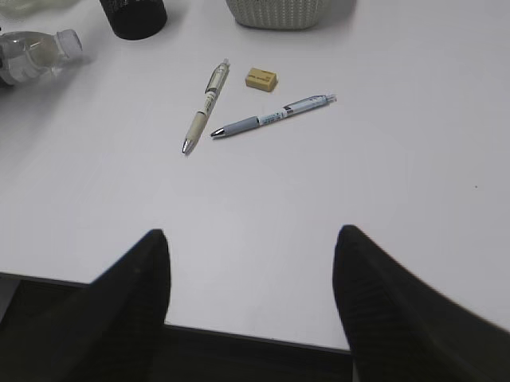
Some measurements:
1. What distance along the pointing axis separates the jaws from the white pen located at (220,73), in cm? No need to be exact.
38 cm
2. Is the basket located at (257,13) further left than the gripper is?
Nope
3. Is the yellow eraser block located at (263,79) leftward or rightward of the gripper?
Right
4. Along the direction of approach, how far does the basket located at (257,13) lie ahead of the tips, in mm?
430 mm
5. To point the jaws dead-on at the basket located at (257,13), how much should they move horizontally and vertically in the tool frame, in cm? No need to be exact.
1 cm to the right, then 5 cm up
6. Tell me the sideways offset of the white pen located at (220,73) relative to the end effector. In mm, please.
31 mm to the left
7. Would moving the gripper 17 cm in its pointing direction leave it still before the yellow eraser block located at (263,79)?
Yep
